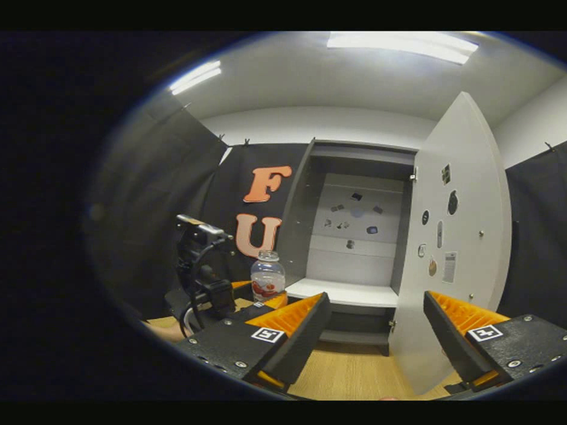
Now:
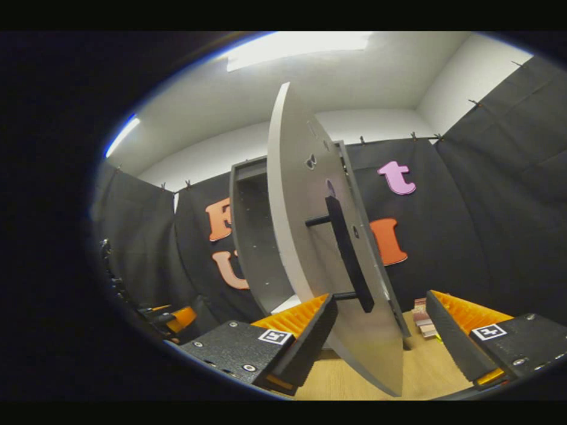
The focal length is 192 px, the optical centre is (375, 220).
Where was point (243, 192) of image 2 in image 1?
[311, 168]
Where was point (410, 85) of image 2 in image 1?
[487, 112]
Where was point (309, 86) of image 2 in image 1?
[399, 85]
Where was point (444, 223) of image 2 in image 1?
hidden
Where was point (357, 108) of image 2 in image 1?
[430, 118]
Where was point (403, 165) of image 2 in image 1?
hidden
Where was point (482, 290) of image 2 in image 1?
hidden
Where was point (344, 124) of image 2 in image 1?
[414, 129]
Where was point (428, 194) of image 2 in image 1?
hidden
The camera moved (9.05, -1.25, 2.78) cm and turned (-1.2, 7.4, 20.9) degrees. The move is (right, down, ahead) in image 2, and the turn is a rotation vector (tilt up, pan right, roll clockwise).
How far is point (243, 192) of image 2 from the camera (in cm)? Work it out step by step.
In image 1: (311, 168)
Lens distortion: too large to triangulate
Estimated depth ≈ 55.7 cm
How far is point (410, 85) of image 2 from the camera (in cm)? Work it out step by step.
In image 1: (487, 112)
Lens distortion: too large to triangulate
Estimated depth ≈ 174.2 cm
